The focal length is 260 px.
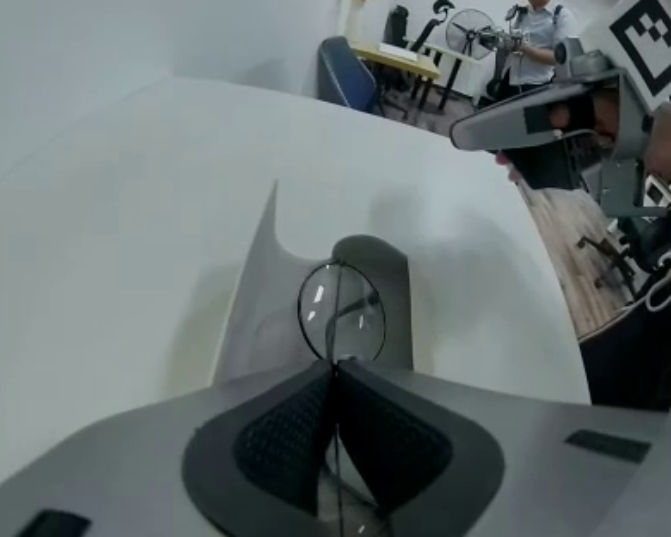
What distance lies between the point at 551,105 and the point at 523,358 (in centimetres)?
17.9

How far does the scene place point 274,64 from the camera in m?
0.717

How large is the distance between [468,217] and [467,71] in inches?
190.44

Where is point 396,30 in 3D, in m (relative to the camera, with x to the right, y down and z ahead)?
(0.911, -3.456, 2.816)

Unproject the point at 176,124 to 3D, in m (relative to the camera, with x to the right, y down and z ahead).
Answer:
(-0.194, -0.170, 0.255)

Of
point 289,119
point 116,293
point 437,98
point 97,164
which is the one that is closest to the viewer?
point 116,293

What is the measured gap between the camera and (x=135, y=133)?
233mm

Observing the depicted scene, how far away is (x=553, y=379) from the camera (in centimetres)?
15.2

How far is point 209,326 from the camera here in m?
0.140

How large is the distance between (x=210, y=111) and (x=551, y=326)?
0.444m

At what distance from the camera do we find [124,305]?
134mm

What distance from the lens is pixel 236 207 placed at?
19.6 cm

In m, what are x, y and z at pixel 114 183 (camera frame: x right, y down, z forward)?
(-0.202, -0.072, 0.186)

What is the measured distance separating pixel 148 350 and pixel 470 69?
509.4 cm

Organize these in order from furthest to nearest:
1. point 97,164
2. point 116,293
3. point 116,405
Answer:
point 97,164, point 116,293, point 116,405

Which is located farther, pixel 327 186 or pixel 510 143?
pixel 327 186

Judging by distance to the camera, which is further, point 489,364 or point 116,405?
point 489,364

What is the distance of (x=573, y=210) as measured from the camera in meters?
2.139

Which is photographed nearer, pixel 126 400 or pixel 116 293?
pixel 126 400

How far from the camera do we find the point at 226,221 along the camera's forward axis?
0.610 feet

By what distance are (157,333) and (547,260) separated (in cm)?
33.6

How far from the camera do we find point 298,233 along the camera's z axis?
19.1 centimetres

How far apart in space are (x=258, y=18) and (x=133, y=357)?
2.765 feet
